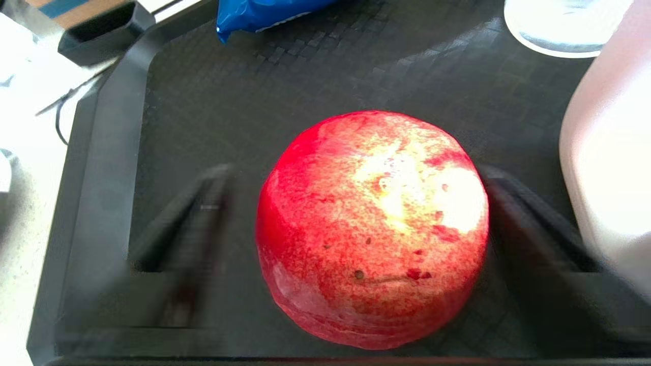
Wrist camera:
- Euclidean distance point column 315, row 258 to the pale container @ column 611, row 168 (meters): 0.10
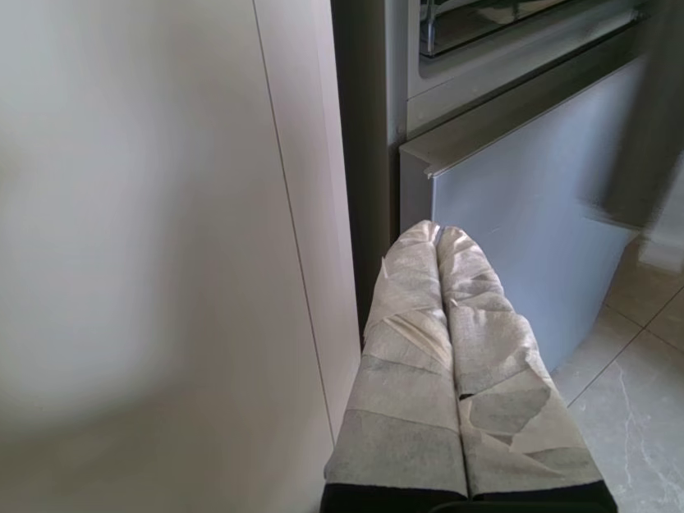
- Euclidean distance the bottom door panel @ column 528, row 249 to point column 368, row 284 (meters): 0.24
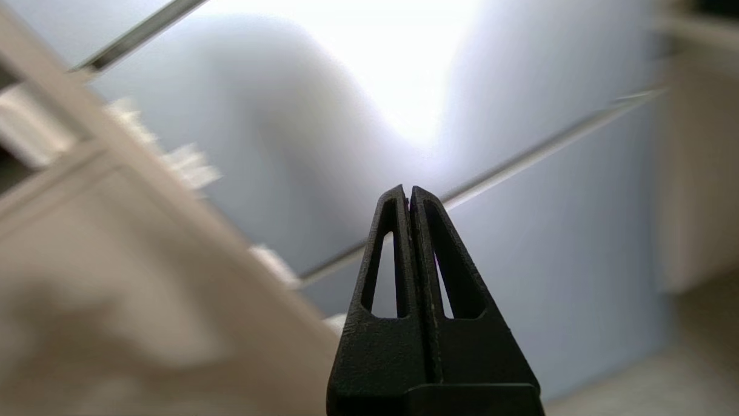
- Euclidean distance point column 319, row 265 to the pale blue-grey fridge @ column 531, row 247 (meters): 0.37
